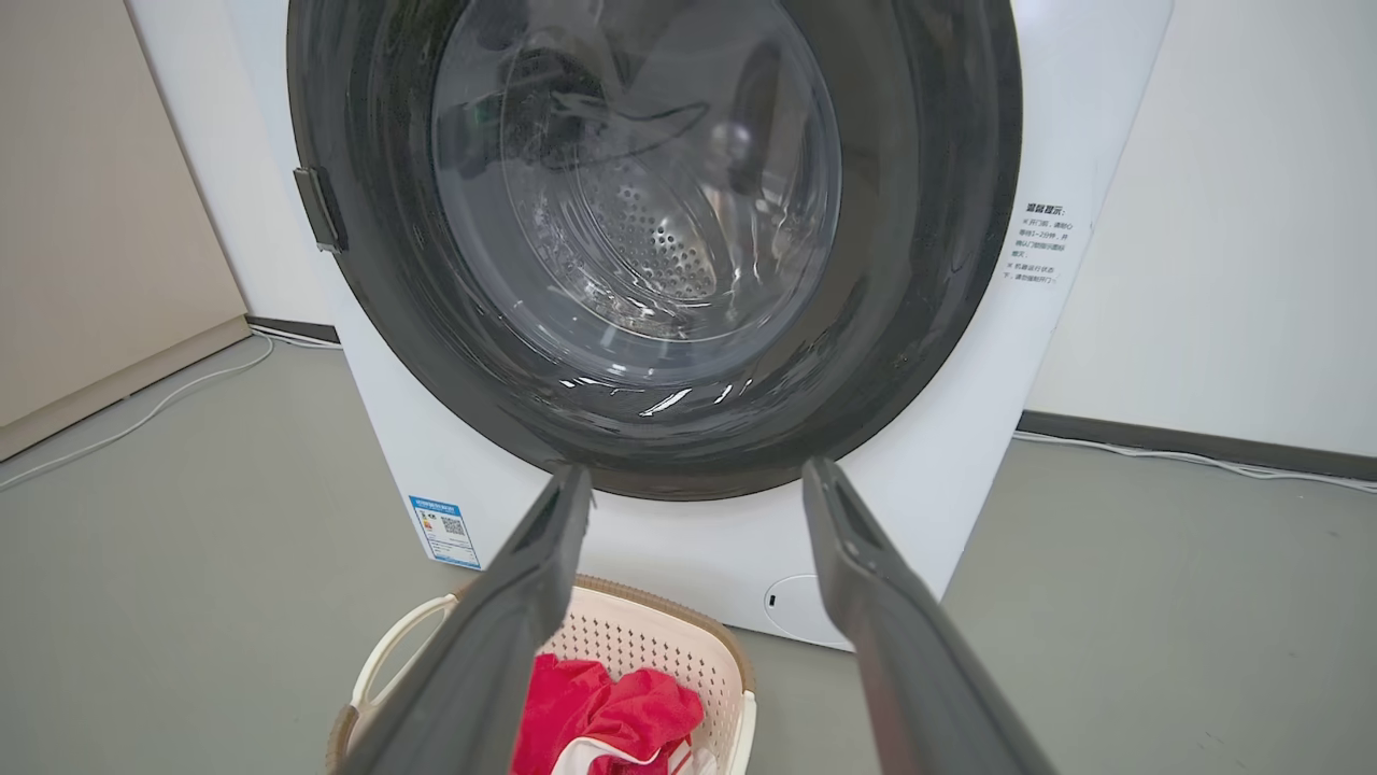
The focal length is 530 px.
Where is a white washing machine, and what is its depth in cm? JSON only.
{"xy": [705, 222], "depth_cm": 39.6}
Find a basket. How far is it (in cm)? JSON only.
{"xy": [633, 631], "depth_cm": 49.8}
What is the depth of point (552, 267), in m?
0.442
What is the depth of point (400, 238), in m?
0.414
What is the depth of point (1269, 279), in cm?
68.0
